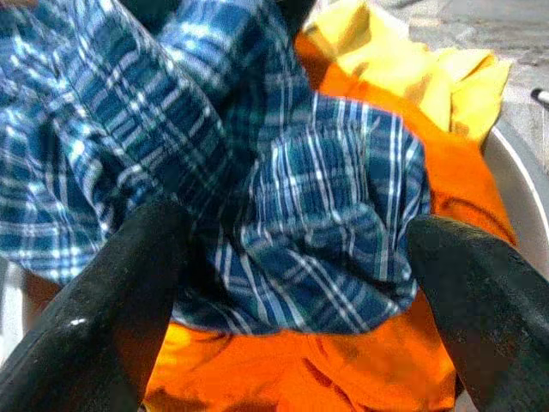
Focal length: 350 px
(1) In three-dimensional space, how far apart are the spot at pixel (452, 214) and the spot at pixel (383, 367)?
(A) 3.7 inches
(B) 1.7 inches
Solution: A
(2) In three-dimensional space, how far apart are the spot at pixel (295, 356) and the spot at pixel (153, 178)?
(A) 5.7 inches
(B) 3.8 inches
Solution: A
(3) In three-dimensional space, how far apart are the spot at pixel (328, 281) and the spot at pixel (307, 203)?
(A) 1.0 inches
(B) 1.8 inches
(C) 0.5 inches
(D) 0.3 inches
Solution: A
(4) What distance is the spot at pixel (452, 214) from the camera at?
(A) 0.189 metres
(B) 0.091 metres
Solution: A
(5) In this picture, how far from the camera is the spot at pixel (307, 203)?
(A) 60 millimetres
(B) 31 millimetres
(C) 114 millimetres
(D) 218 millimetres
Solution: C
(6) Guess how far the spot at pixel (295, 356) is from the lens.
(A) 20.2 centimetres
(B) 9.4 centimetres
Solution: A
